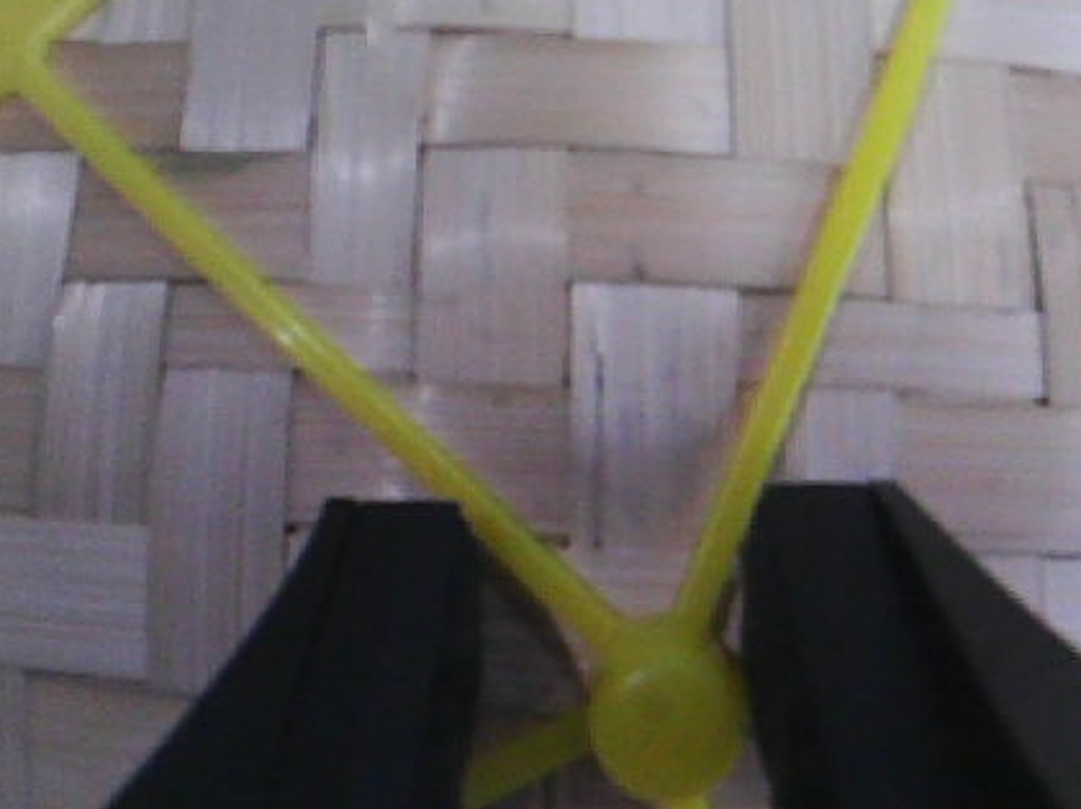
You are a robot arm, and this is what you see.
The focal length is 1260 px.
### I want to know how far the hub is from the camera. Roughly is fine.
about 0.11 meters

### Across, is the hub bigger than 0.034 meters? Reply YES or NO.
NO

